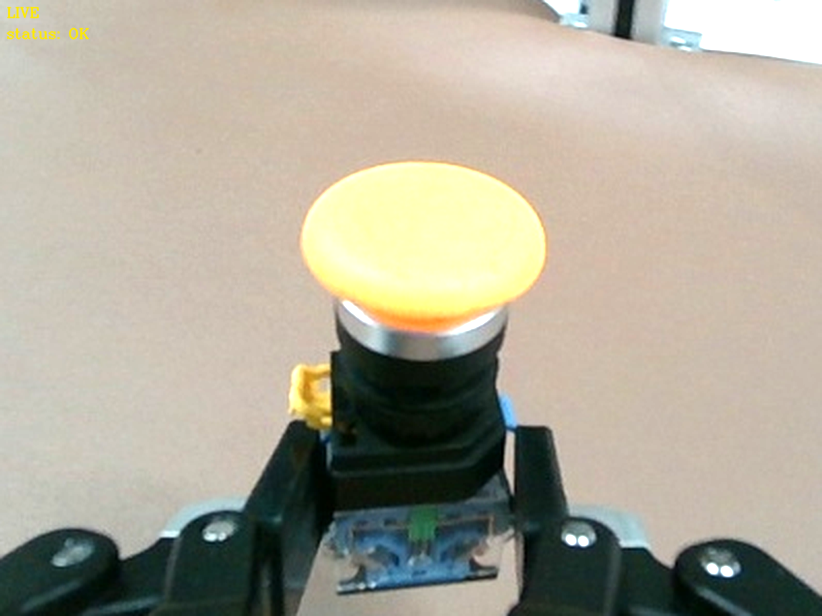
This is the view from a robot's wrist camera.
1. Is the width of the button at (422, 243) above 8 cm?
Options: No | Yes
No
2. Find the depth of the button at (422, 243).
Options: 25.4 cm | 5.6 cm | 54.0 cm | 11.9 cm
11.9 cm
